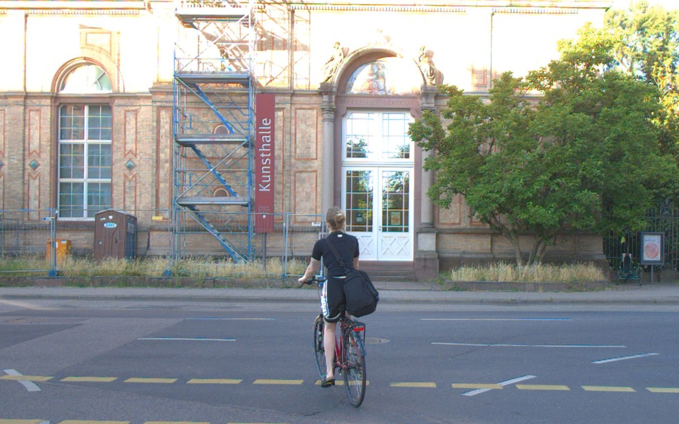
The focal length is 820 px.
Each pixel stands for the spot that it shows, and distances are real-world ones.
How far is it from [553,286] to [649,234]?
6.18 meters

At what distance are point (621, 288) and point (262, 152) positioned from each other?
40.4 ft

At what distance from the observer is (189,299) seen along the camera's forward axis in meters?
22.7

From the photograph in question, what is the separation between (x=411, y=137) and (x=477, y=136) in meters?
4.31

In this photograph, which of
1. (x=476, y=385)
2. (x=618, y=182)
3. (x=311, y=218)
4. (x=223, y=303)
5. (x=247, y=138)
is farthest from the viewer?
(x=311, y=218)

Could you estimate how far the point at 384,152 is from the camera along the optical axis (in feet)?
98.5

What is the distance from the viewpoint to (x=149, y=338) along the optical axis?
1257cm

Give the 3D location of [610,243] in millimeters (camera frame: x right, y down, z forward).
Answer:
(10835, 1198, 32265)

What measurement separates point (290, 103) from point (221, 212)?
5869 mm

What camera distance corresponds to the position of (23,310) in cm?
1884

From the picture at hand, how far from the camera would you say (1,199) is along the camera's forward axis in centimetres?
3145

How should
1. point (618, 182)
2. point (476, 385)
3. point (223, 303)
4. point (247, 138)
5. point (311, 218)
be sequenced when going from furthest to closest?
point (311, 218) > point (247, 138) > point (618, 182) > point (223, 303) > point (476, 385)

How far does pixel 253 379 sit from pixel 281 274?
653 inches

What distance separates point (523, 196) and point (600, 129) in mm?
3976

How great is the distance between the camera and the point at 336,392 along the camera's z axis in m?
8.10

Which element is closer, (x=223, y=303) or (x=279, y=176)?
(x=223, y=303)

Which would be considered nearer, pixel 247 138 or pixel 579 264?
pixel 579 264

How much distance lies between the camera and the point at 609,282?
28.4 m

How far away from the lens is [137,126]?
31.1 meters

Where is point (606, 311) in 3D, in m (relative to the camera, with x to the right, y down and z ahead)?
(6.19, 2.18, 18.63)

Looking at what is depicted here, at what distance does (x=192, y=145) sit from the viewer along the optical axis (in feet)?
94.9

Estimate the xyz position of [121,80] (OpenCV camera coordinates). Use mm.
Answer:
(-8056, -4628, 31150)

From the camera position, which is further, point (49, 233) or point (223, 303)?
point (49, 233)
